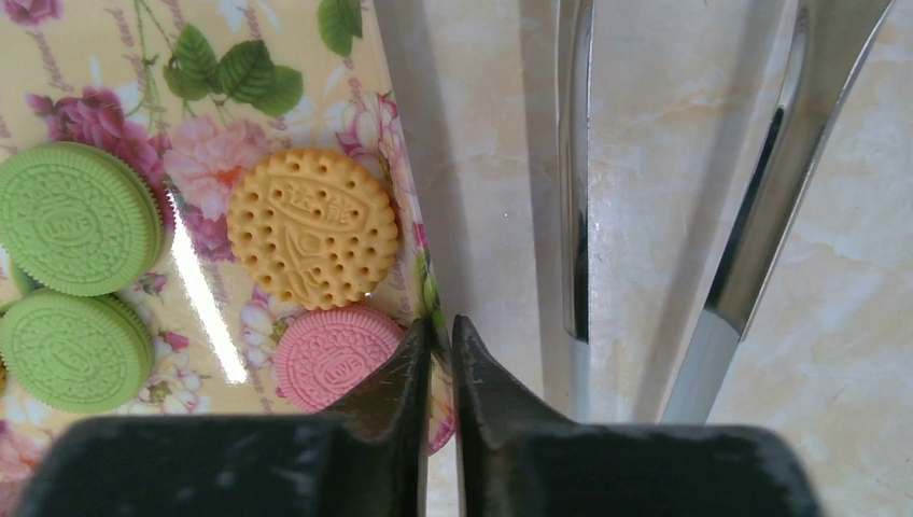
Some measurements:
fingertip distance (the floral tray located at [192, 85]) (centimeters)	10.1
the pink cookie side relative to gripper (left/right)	left
